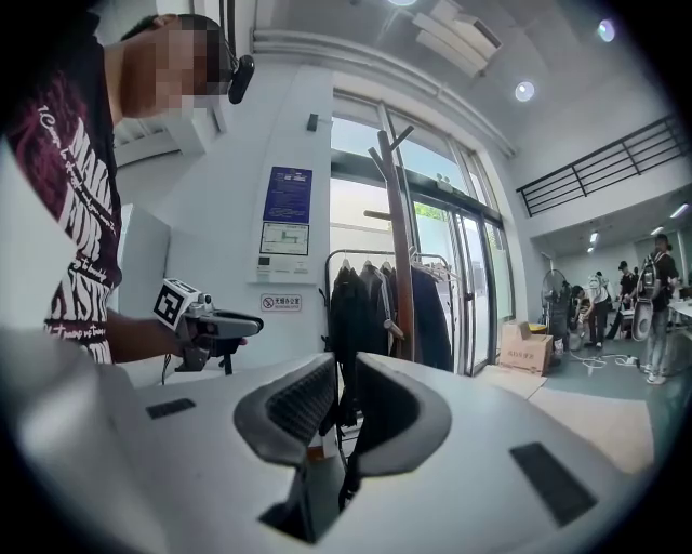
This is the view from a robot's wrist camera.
Give me the direct distance from the pole at pixel (400, 250) to the point at (469, 310). Measure in centimeters. Tell me briefly. The distance is about 214.6 centimetres.
Let me know how far beyond the point at (323, 229) the point at (456, 267) sits along the viewing direction. Measure in centimeters. Tell me briefly. The point at (456, 267) sits 80.6 centimetres further back.
Could you tell me how far apart the point at (317, 278) and the point at (456, 267) really are in centimeters? Tell me briefly. It's about 182.6 centimetres.
For this image, is the point at (400, 315) less than 23 centimetres away from the camera? no
